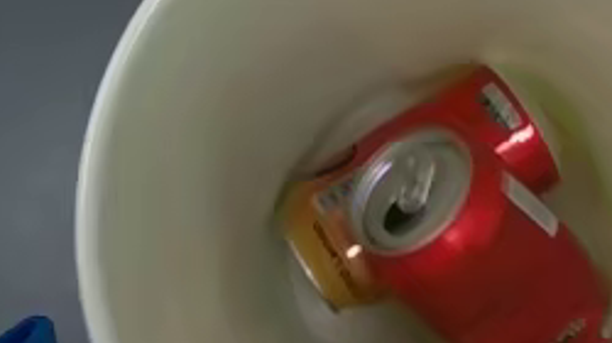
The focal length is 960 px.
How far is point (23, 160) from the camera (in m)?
1.227
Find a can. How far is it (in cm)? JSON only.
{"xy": [461, 241], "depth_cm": 35.4}
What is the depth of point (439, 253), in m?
0.353
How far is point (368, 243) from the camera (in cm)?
35.5
